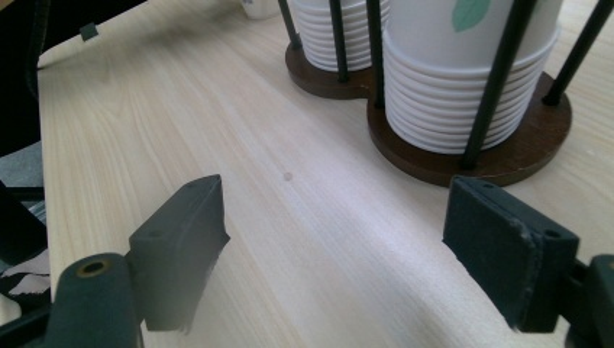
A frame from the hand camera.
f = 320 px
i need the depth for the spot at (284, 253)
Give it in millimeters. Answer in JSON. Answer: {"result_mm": 165}
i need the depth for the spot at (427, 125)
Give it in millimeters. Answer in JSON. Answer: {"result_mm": 154}
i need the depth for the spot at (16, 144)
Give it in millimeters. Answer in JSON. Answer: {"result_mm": 1210}
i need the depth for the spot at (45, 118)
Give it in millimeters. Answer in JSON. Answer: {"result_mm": 305}
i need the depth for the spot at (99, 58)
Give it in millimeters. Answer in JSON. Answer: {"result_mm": 358}
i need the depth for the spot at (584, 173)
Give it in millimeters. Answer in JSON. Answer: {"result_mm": 155}
